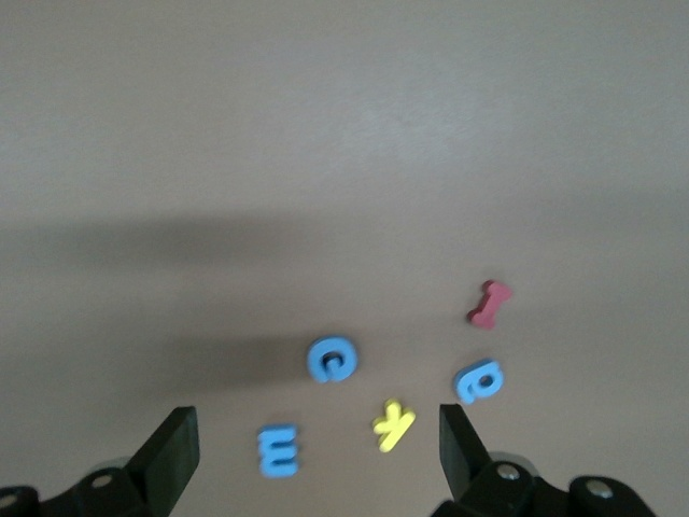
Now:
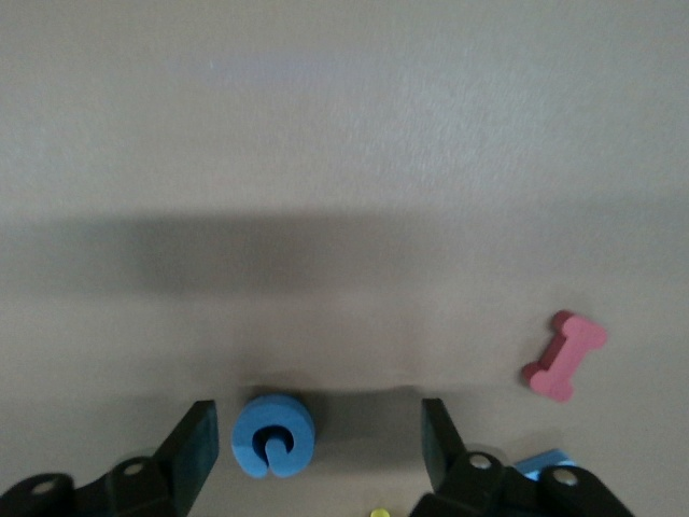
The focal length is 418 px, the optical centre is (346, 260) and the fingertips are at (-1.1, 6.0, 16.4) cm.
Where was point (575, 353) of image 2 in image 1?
[494, 303]
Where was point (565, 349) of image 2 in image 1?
[489, 301]
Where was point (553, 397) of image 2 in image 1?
[484, 327]
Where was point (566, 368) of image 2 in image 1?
[490, 311]
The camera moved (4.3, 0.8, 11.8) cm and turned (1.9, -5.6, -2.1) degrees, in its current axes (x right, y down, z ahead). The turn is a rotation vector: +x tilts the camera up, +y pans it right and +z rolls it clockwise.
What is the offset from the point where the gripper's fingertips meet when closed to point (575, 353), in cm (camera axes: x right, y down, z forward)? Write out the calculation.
Match in image 1: (494, 303)
Lens distortion: small
Without the rotation = (494, 303) rotated by (-1.9, 5.6, 2.1) degrees = (540, 326)
Parallax in x = 540 - 575 = -35 px
Pixels from centre = 540 - 346 = 194 px
Depth = (focal length * move right - pixels from centre * move ahead) / parallax = (418 * 4.3 - 194 * 11.8) / (-35) = (1797.4 - 2289.2) / (-35) = -491.8 / (-35) = 14.1 cm
Right of the camera = (x - centre x) * depth / focal length = (575 - 346) * 14.1 / 418 = 7.7 cm
Down from the camera = (y - centre y) * depth / focal length = (353 - 260) * 14.1 / 418 = 3.1 cm
Offset = (right, down, depth) - fingertips = (7.7, 3.1, 14.1) - (-1.1, 6.0, 16.4) = (8.8, -2.9, -2.3) cm
Would the fingertips close on that exact spot? no
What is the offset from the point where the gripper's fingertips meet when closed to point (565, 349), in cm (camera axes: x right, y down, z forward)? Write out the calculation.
Match in image 1: (489, 301)
Lens distortion: small
Without the rotation = (489, 301) rotated by (-1.9, 5.6, 2.1) degrees = (535, 323)
Parallax in x = 535 - 565 = -30 px
Pixels from centre = 535 - 346 = 189 px
Depth = (focal length * move right - pixels from centre * move ahead) / parallax = (418 * 4.3 - 189 * 11.8) / (-30) = (1797.4 - 2230.2) / (-30) = -432.8 / (-30) = 14.4 cm
Right of the camera = (x - centre x) * depth / focal length = (565 - 346) * 14.4 / 418 = 7.5 cm
Down from the camera = (y - centre y) * depth / focal length = (349 - 260) * 14.4 / 418 = 3.1 cm
Offset = (right, down, depth) - fingertips = (7.5, 3.1, 14.4) - (-1.1, 6.0, 16.4) = (8.6, -2.9, -2.0) cm
Would the fingertips close on that exact spot? no
